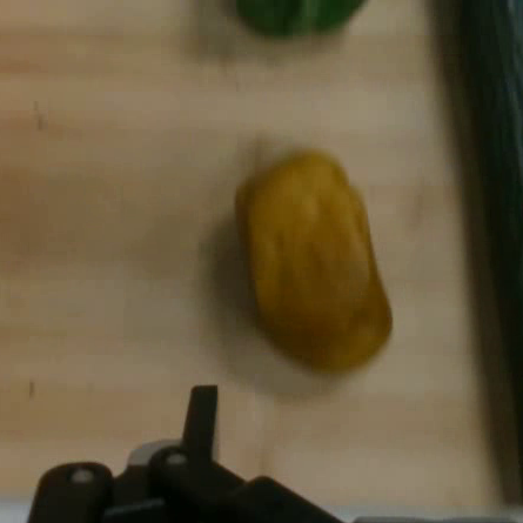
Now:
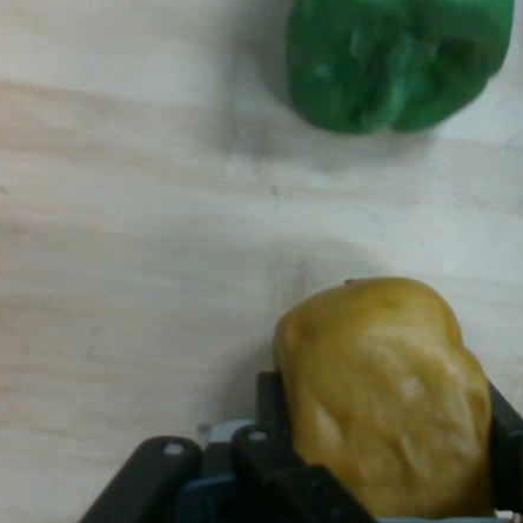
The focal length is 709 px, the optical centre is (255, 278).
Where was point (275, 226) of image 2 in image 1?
[239, 107]
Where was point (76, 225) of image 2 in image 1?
[104, 119]
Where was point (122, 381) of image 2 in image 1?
[146, 219]
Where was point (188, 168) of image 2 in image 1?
[175, 73]
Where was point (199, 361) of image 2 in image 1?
[196, 201]
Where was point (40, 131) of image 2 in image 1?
[71, 58]
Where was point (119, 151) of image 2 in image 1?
[126, 66]
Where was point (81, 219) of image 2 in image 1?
[106, 115]
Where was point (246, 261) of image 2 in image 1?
[221, 133]
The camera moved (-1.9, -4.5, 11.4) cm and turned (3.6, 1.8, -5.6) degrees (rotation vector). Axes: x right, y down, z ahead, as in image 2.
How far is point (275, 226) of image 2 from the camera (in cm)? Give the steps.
Same point in image 1: (239, 107)
Lens distortion: small
Without the rotation = (239, 107) rotated by (-3.6, -1.8, 5.6) degrees = (231, 151)
Shift in y = 151 - 226 = -75 px
Pixels from centre = 151 - 278 = -127 px
Depth = (focal length * move down - pixels from centre * move ahead) / shift = (709 * (-4.5) - (-127) * 11.4) / (-75) = (-3190.5 - (-1447.8)) / (-75) = -1742.7 / (-75) = 23.2 cm
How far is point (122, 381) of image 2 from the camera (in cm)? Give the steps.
Same point in image 1: (146, 219)
Lens distortion: small
Without the rotation = (146, 219) rotated by (-3.6, -1.8, 5.6) degrees = (128, 252)
Shift in y = 252 - 381 = -129 px
Pixels from centre = 252 - 278 = -26 px
Depth = (focal length * move down - pixels from centre * move ahead) / shift = (709 * (-4.5) - (-26) * 11.4) / (-129) = (-3190.5 - (-296.4)) / (-129) = -2894.1 / (-129) = 22.4 cm
